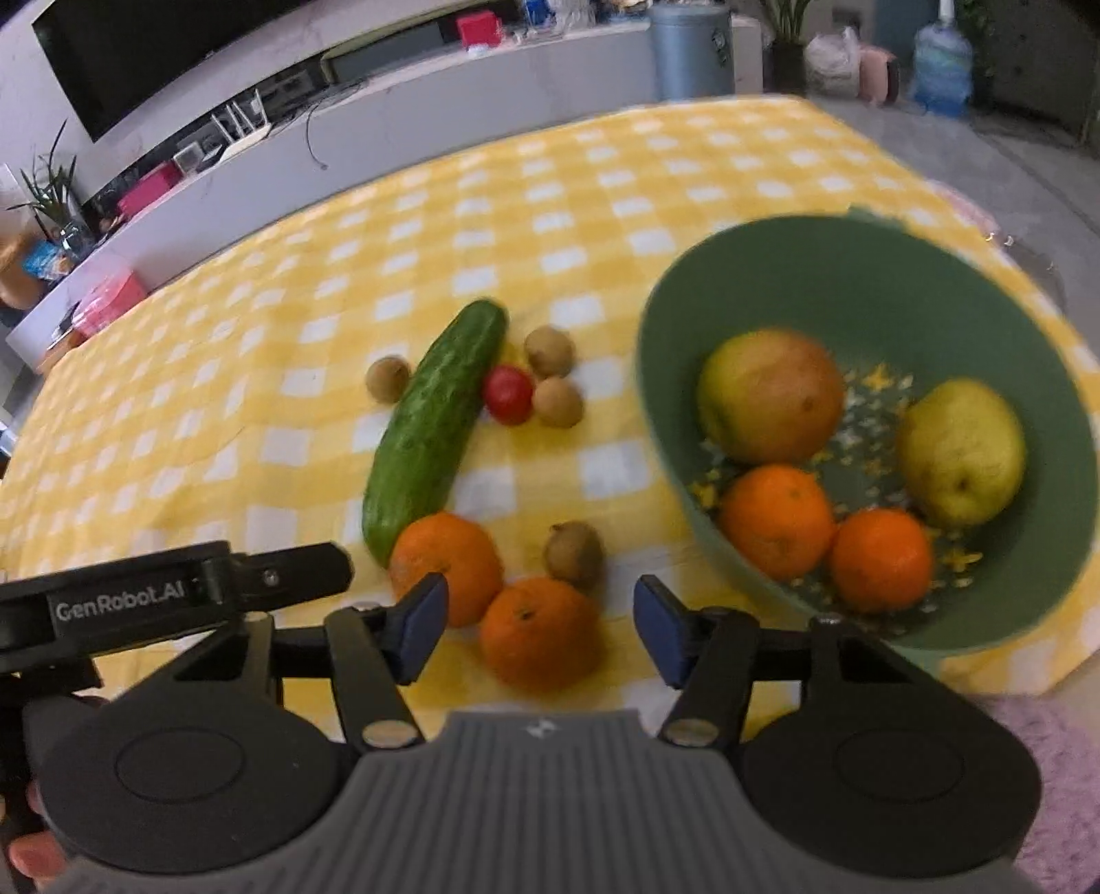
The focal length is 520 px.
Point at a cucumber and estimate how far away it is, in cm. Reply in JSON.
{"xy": [421, 448], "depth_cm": 22.6}
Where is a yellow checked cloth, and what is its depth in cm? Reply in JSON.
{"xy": [223, 411], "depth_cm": 32.2}
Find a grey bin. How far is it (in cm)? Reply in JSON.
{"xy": [693, 38], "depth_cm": 102.2}
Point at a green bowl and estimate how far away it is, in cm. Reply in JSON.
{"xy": [876, 293], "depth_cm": 20.3}
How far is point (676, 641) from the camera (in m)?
0.091
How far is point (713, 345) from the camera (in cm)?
21.1
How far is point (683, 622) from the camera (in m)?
0.094
